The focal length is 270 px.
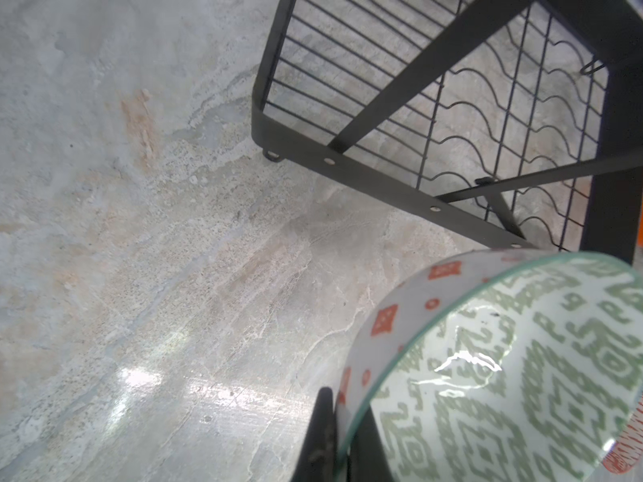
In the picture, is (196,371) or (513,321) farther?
(196,371)

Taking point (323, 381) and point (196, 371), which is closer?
point (196, 371)

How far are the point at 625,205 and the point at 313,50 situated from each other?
1.254ft

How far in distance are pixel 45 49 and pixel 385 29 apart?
0.270 meters

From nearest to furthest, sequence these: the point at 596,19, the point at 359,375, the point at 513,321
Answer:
the point at 359,375 < the point at 513,321 < the point at 596,19

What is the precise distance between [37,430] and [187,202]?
0.172 meters

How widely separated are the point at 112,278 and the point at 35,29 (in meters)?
0.162

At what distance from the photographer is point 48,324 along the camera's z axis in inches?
7.65

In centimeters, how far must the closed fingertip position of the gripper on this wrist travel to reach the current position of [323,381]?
16.8

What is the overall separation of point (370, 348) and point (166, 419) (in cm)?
21.3

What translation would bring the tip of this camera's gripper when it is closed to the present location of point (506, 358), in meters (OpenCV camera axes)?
(0.082, -0.001, 0.027)

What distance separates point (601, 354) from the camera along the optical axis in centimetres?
10.0

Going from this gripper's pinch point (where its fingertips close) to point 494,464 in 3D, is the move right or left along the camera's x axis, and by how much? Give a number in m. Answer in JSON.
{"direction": "right", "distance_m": 0.073}

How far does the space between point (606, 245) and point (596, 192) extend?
6.6cm

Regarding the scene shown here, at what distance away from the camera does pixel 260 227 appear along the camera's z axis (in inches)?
9.20

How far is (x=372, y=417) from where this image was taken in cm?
7.5

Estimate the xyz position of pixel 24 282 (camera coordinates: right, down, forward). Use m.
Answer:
(-0.195, 0.026, 0.191)

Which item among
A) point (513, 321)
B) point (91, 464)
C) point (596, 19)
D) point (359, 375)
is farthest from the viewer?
point (596, 19)

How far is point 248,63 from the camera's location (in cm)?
23.4

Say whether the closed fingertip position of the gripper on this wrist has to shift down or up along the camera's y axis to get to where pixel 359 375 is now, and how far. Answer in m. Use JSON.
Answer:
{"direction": "up", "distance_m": 0.018}

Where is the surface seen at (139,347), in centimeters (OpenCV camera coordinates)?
(-13.4, 7.4, 20.8)

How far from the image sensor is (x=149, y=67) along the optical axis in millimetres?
214

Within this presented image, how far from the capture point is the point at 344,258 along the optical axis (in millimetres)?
254

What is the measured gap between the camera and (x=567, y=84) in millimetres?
316

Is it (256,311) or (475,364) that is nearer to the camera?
(475,364)

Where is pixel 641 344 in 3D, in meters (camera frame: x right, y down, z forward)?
(0.121, 0.037, 0.092)

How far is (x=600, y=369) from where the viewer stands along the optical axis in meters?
0.101
